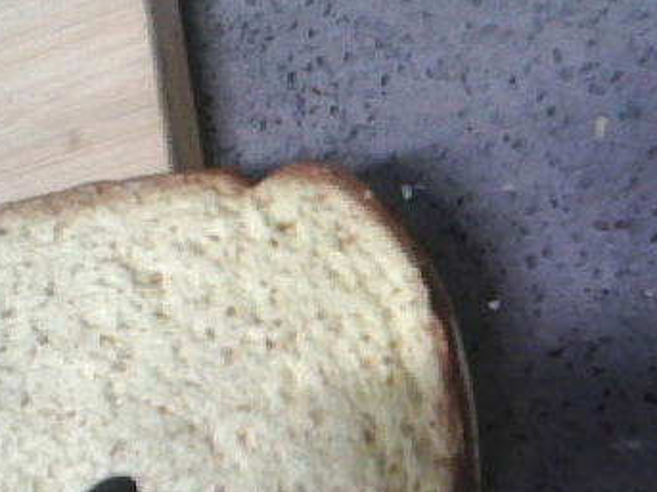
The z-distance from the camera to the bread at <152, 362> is 19.2cm.
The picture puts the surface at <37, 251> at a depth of 20.7cm.
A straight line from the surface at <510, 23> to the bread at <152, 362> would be 10.5cm long.
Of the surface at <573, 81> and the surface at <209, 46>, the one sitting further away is the surface at <209, 46>.
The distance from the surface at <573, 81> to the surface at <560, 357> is 5.9cm.
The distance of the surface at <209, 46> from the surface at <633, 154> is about 10.5cm.
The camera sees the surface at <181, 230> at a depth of 19.4cm.
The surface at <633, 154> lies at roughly 19.0cm from the camera.
